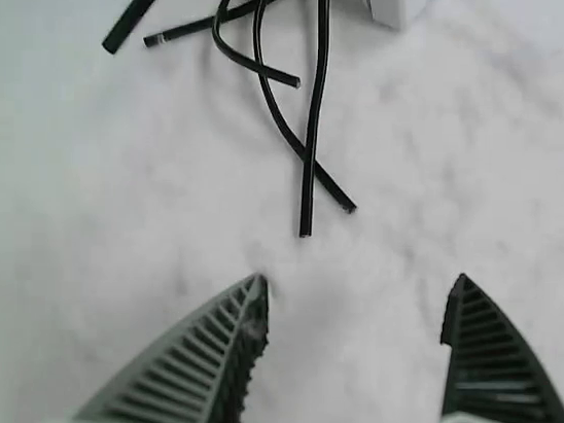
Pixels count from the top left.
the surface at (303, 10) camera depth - 21.7 cm
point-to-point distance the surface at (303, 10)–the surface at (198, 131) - 7.9 cm
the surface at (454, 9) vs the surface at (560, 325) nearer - the surface at (560, 325)
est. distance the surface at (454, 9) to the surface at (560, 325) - 14.4 cm
